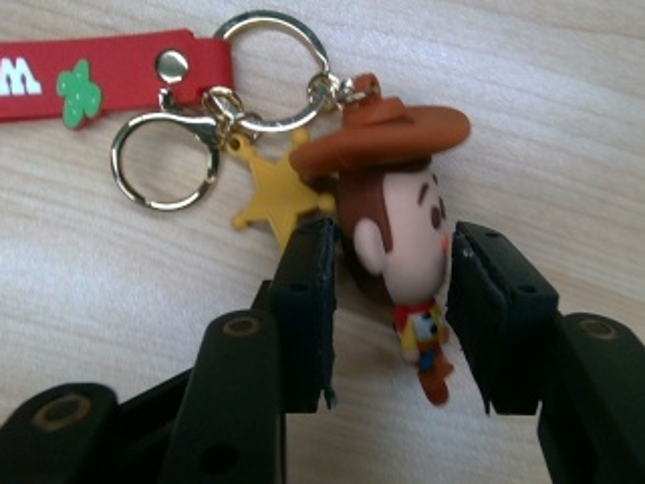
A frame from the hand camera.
Measure the straight-line distance from the red strap at 125,77 to the yellow star charm at 277,192. Use a full sentence.
Measured in 3D, the distance from the red strap at 125,77 to the yellow star charm at 277,192 is 4.5 centimeters.

Answer this for the image: pixel 97,107 closer to the camera than the cowboy figure keychain at 400,236?
no

How long would a straight line from the cowboy figure keychain at 400,236 to pixel 263,253 be? Use a full sentence.
The estimated distance from pixel 263,253 to the cowboy figure keychain at 400,236 is 4.5 centimeters.

What's the z-distance of the red strap at 125,77 from the camera? Use a full sentence.
Looking through the camera, the red strap at 125,77 is about 10.3 centimeters away.

what depth is the yellow star charm at 277,192 at
Use a full sentence.
By my estimate, the yellow star charm at 277,192 is 9.6 centimeters from the camera.

For the log: distance between pixel 367,464 and pixel 73,458? Tell me briefly.
Straight-line distance, pixel 367,464 to pixel 73,458: 9.0 centimeters.

Length of the straight line joining pixel 492,53 and pixel 377,460? Use a full sentence.
Taking depth into account, pixel 492,53 and pixel 377,460 are 11.4 centimeters apart.

